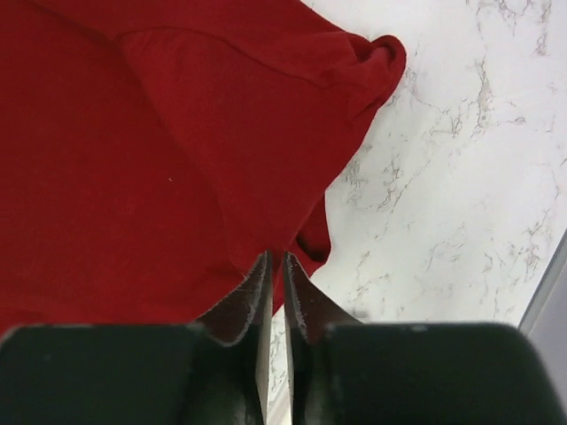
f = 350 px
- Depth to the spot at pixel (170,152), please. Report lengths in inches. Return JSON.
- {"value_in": 11.2}
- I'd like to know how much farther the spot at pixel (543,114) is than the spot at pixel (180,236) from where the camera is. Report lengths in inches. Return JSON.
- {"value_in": 2.5}
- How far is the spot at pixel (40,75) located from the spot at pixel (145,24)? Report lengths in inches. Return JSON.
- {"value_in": 3.6}
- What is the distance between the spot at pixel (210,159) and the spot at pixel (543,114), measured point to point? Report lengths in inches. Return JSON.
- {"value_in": 13.6}
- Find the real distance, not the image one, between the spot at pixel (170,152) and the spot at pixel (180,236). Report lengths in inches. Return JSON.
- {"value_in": 2.8}
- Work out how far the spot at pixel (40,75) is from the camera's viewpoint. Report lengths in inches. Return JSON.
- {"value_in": 10.4}
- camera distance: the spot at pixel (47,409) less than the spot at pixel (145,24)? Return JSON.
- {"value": true}
